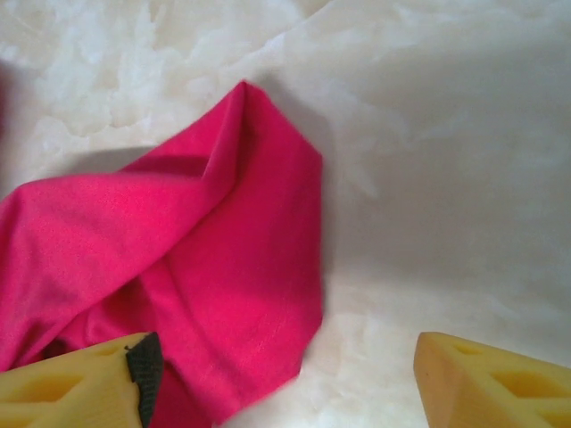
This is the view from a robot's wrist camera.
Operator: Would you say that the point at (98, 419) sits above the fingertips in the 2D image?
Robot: No.
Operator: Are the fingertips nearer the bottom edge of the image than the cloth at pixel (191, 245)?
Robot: Yes.
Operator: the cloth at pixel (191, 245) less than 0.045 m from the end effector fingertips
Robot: No.
